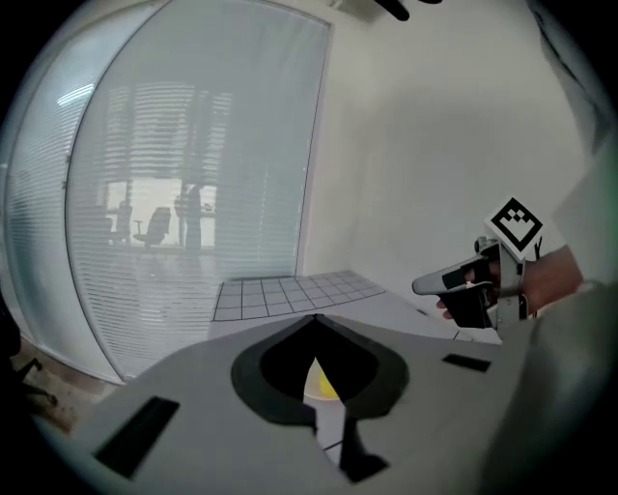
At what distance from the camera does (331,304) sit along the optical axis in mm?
425

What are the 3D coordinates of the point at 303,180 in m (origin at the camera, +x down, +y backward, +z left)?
(-0.258, -0.543, 0.026)

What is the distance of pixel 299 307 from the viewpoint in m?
0.392

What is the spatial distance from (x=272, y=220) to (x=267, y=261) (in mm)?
159

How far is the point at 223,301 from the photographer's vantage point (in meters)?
0.363

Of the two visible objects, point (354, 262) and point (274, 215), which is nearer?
point (274, 215)

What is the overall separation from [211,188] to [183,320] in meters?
0.529

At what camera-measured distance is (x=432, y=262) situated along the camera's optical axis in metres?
0.387

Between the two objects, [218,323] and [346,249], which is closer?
[218,323]

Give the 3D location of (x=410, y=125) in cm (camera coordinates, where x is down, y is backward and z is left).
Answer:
(-48.3, -41.1, -40.1)

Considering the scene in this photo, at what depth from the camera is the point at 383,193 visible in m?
0.563

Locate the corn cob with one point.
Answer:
[328,387]

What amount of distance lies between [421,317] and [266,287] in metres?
0.513

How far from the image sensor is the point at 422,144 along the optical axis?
0.388 metres

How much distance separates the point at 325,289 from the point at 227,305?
1.067 feet

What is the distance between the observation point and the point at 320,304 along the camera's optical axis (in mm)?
421

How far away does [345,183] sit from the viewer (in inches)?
23.93

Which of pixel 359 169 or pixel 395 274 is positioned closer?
pixel 395 274
